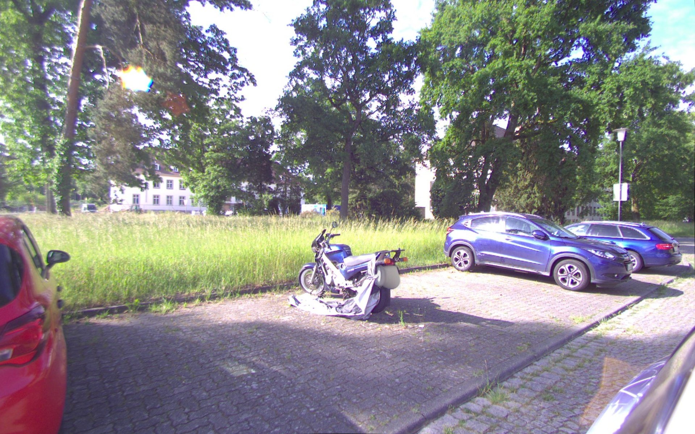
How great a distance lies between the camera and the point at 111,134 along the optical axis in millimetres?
17137

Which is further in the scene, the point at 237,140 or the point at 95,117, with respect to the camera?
the point at 237,140

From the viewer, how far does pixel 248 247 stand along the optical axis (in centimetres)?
739

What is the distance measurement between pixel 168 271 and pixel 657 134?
201ft

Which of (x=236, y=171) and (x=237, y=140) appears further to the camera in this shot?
(x=236, y=171)

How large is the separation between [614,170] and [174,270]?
2422 inches

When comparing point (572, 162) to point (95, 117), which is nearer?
point (95, 117)

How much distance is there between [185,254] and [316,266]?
8.75 ft

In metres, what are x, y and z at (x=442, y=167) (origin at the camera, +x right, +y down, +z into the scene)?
(9.92, -4.37, 35.60)

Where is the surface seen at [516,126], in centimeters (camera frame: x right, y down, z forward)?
(1453, -695, 3017)

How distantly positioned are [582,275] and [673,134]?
2213 inches

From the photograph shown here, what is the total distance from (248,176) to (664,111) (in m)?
57.1

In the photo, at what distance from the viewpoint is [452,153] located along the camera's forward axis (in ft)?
124

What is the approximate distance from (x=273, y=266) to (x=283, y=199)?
41.7 metres

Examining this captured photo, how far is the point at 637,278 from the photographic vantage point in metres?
9.33

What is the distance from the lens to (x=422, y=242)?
10879mm

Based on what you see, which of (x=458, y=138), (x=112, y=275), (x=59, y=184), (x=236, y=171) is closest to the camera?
(x=112, y=275)

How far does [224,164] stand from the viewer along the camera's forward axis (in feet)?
166

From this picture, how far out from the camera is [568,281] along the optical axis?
772 centimetres

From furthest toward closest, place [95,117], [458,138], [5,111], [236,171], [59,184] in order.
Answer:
[236,171]
[458,138]
[5,111]
[59,184]
[95,117]

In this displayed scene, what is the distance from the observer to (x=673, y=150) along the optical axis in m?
46.9

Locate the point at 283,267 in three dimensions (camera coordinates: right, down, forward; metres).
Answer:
(-1.23, 1.10, 7.54)

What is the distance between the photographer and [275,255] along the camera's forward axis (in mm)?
7564
